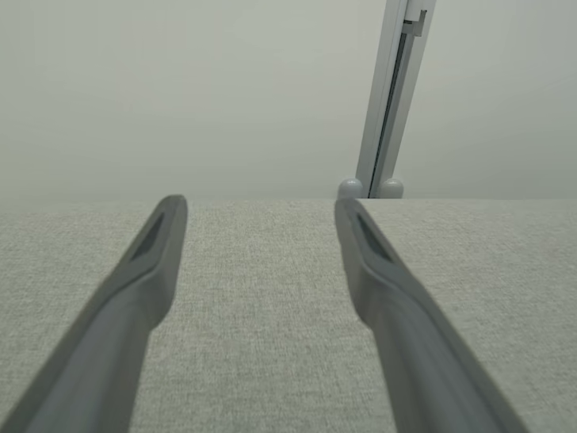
At what distance from the camera does the spot at pixel (188, 83) appear? 522 millimeters.
How much distance lies between the spot at pixel (227, 159) and the spot at pixel (232, 339), point to point? 431 millimeters.
Camera-to-spot at pixel (574, 235) range? 306 millimeters.
Between the spot at pixel (574, 235) and the spot at pixel (167, 66), how far is it? 487 millimeters.
Can you tell how far the spot at pixel (542, 202) is from the camera? 364 millimeters.
Would the spot at pixel (232, 339) be farther from the viewpoint than the spot at pixel (167, 66)? (Y/N) N.
